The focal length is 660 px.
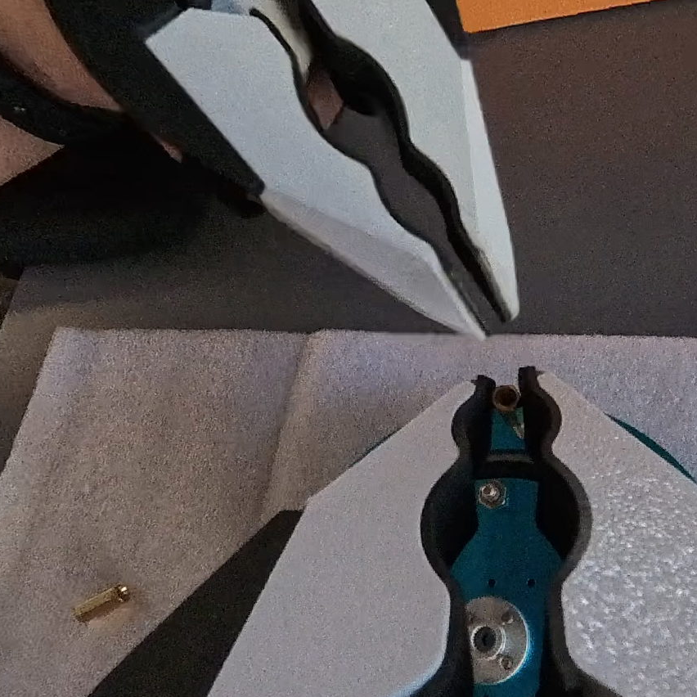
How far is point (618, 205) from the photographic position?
21.7 cm

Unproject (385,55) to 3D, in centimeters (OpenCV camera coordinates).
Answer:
(1.1, -7.1, 17.5)

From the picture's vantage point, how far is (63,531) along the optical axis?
252 mm

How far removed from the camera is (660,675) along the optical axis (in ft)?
0.200

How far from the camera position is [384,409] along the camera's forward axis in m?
0.219

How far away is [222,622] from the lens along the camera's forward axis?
0.081 metres

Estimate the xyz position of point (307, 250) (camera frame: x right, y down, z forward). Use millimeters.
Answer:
(-12, -35, 266)

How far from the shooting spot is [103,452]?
0.260 metres

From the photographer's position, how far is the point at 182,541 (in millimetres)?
229

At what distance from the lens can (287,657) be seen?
0.074 meters

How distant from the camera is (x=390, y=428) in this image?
0.706 ft
